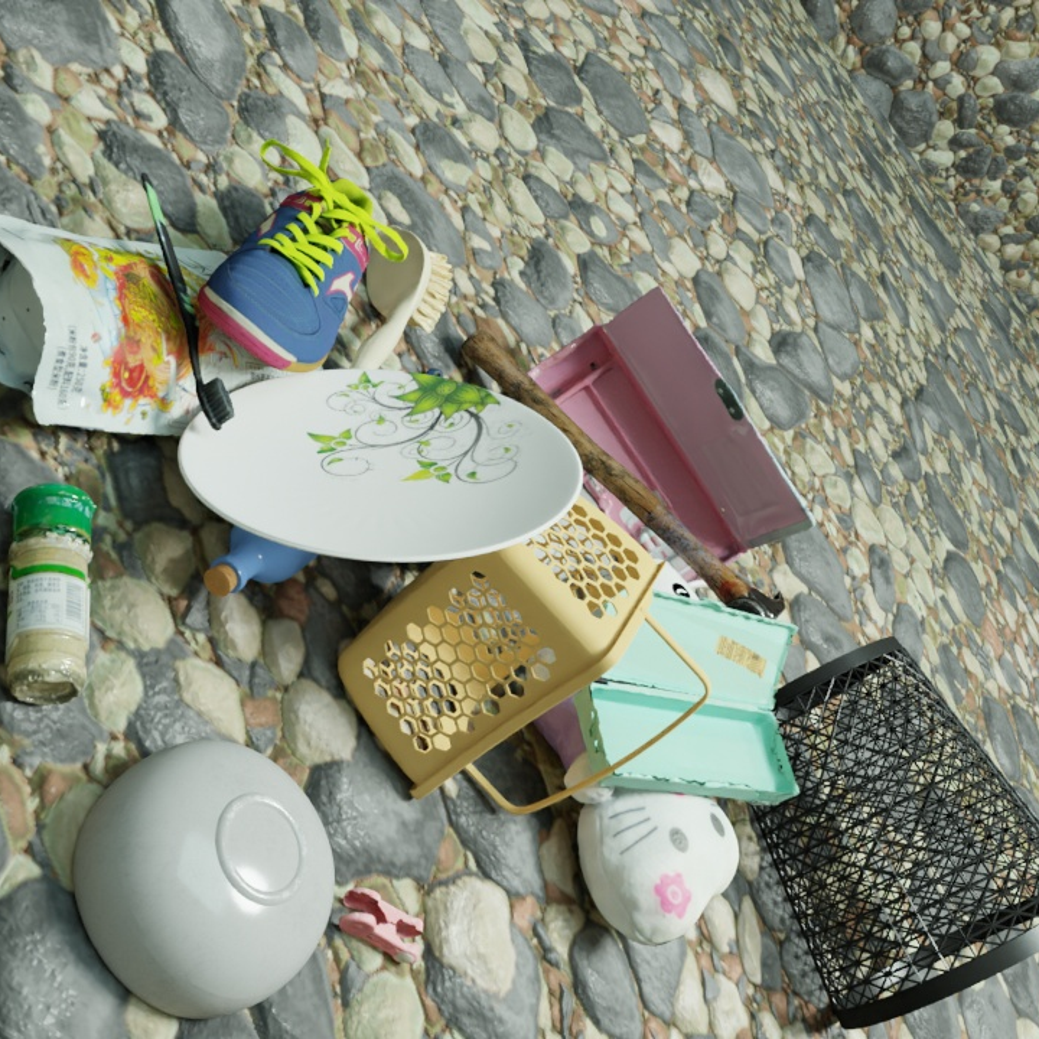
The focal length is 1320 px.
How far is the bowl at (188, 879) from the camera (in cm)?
65.3
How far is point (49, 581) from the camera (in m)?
0.643
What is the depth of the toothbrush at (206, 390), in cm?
78.7
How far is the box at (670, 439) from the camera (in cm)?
109.8
